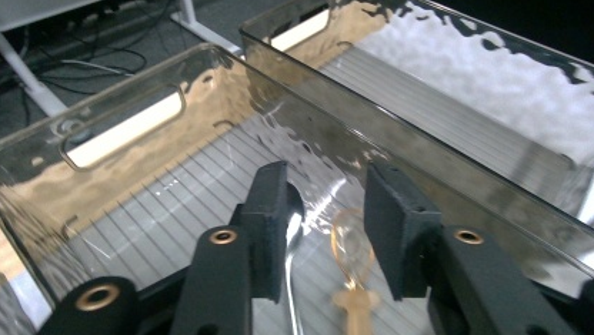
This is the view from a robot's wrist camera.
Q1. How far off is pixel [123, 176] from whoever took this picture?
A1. 22 centimetres

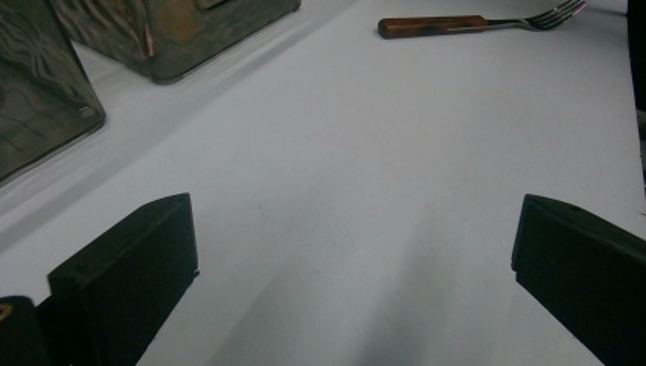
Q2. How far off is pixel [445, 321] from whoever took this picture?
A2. 13 centimetres

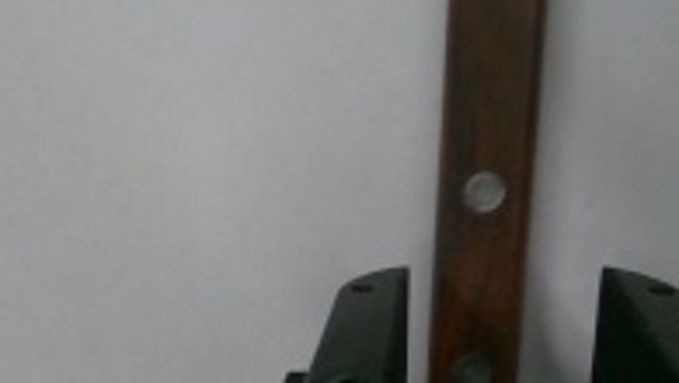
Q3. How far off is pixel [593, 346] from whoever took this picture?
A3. 11 centimetres

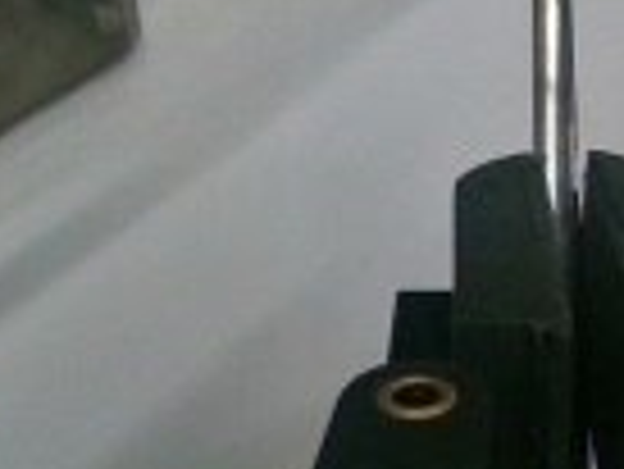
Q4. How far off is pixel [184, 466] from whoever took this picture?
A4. 17 centimetres

